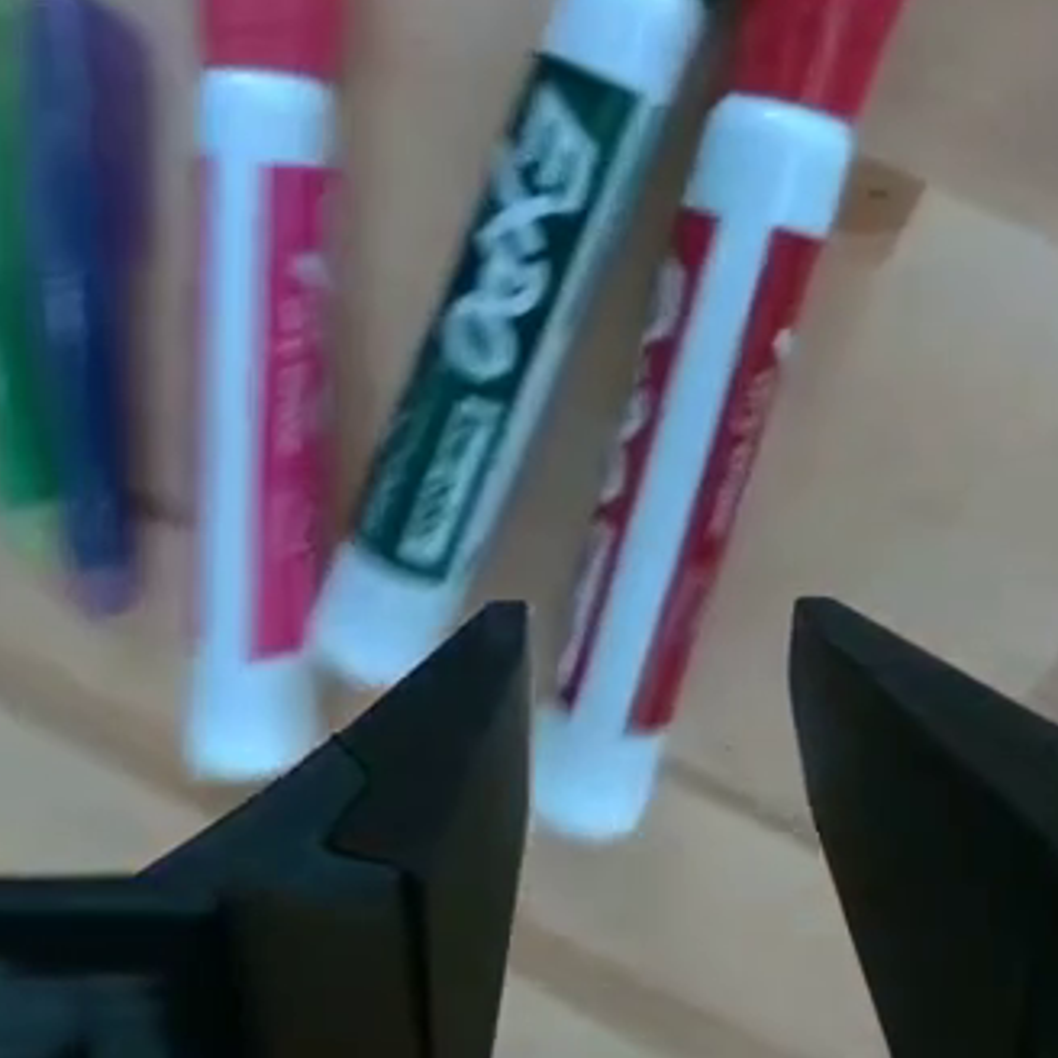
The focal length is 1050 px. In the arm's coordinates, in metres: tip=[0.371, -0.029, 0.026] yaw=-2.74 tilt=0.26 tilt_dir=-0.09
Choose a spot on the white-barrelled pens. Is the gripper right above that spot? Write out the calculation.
White-barrelled pens: at (669, 517)
Spot straight below the gripper: (715, 567)
Error right in the image: about -0.006 m
Error up in the image: about 0.006 m
Image right, in the arm's axes = (cos(yaw), sin(yaw)) = (cos(-2.74), sin(-2.74)) = (-0.920, -0.391)
Image up, in the arm's axes = (-sin(yaw), cos(yaw)) = (0.391, -0.920)
Move = error right * image right + error up * image up = -0.006 * (-0.920, -0.391) + 0.006 * (0.391, -0.920) = (0.008, -0.003) m
Goal = tip + move = (0.371, -0.029) + (0.008, -0.003) = (0.379, -0.032) m
Distance to move = sqrt(0.008^2 + (-0.003)^2) = 0.009 m
Lined up (within 0.02 m)? 0.009 < 0.02, so yes
